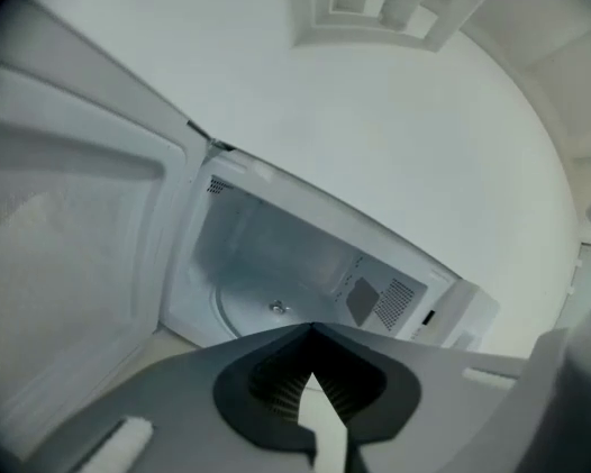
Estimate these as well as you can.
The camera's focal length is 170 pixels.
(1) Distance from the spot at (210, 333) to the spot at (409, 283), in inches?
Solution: 10.6 in
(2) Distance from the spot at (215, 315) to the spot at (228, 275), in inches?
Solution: 5.0 in
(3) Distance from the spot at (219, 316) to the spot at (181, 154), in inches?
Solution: 8.3 in
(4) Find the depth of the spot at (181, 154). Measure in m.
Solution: 0.117 m
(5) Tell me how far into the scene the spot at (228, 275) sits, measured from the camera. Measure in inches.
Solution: 13.5 in
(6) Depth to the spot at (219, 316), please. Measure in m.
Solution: 0.224 m
